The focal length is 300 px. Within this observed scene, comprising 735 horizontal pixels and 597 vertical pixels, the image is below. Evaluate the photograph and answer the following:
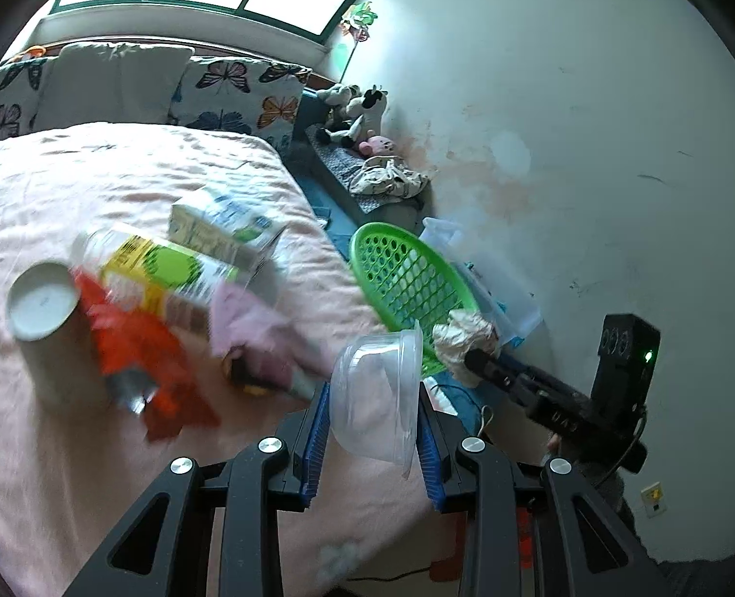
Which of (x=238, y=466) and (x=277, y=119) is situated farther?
(x=277, y=119)

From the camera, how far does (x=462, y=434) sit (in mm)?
82

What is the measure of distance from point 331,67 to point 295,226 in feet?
5.66

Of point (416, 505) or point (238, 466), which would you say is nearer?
point (238, 466)

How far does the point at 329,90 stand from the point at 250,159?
3.557 feet

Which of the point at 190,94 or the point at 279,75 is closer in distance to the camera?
the point at 190,94

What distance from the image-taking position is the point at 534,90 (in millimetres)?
775

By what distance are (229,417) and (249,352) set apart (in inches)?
2.82

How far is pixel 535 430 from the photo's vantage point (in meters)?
0.88

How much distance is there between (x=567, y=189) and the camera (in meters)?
0.78

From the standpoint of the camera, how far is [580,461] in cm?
16.0

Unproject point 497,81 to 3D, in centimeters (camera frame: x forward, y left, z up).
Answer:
(86.7, -51.2, 87.2)

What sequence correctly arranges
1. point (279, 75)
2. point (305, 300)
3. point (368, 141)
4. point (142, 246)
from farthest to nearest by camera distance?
point (368, 141)
point (279, 75)
point (305, 300)
point (142, 246)

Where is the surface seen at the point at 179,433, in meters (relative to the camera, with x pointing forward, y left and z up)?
(0.152, 0.124, -0.086)

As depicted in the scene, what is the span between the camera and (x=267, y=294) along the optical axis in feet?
0.92

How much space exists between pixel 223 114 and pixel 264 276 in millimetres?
1004

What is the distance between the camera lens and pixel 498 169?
95.7 cm

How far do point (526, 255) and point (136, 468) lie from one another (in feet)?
3.61

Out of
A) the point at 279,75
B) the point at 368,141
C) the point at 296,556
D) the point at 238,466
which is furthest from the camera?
the point at 368,141

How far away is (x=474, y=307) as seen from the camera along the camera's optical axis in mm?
514

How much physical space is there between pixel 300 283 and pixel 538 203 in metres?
0.92

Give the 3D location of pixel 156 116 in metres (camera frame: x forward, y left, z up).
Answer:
(0.724, 0.758, 0.674)

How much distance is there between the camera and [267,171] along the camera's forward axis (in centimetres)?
45.4
